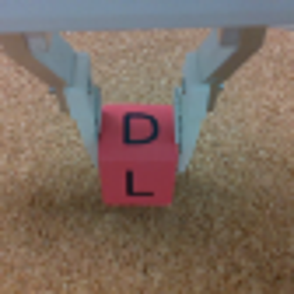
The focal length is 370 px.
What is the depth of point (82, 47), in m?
0.288
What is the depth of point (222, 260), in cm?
17.5
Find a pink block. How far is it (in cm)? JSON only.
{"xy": [138, 148], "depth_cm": 15.9}
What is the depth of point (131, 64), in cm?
27.5
